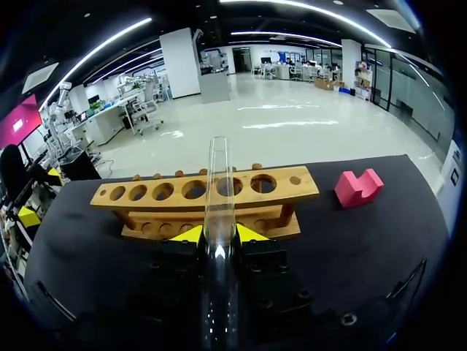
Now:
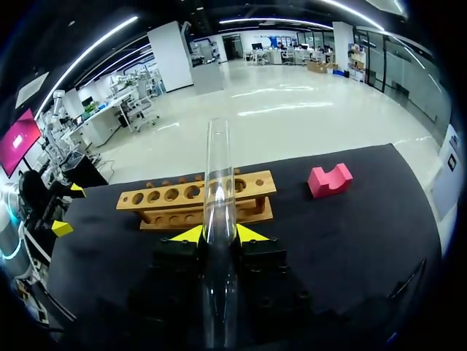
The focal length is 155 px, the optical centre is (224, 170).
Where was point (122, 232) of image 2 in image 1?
[101, 235]
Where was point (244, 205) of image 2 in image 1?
[266, 215]
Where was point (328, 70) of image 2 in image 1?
[335, 88]
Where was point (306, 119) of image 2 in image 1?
[311, 135]
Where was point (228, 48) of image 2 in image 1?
[237, 61]
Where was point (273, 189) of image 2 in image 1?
[314, 190]
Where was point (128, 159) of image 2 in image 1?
[128, 161]
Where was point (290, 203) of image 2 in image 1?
[318, 215]
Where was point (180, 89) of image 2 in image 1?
[187, 97]
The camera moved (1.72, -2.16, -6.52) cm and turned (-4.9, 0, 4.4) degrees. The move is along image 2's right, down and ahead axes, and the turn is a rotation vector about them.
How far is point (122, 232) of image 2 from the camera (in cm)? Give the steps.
Match in image 1: (101, 235)
Lens distortion: too large to triangulate
Estimated depth ≈ 25.0 cm
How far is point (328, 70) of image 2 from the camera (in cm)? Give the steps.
Match in image 1: (335, 88)
Lens distortion: too large to triangulate
Estimated depth ≈ 380.1 cm
